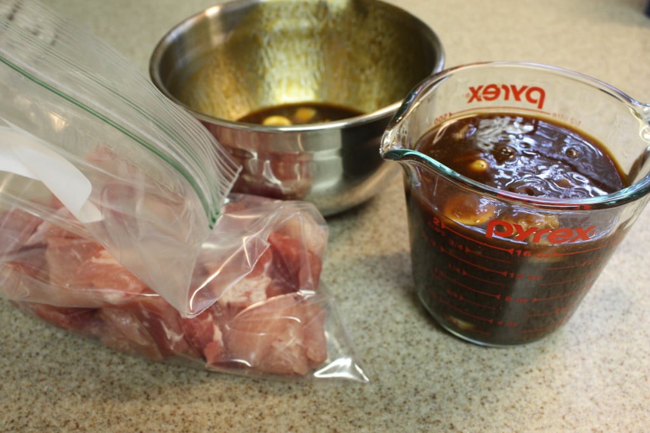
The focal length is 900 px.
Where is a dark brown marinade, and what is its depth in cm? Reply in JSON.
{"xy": [508, 264], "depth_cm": 43.2}
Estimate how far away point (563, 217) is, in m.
0.409
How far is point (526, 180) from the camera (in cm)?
44.0
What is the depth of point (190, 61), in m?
0.588
